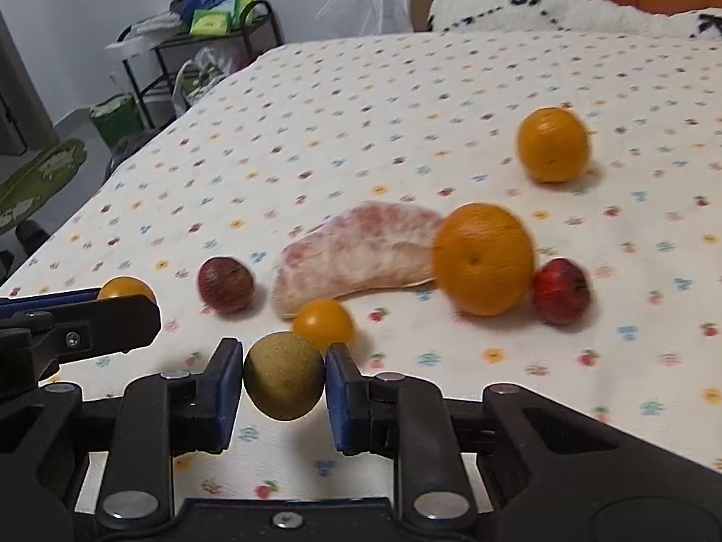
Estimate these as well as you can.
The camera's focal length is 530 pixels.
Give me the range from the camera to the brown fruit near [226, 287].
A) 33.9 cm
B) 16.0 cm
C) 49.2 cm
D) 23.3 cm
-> D
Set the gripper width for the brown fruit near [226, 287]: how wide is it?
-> 2.7 cm
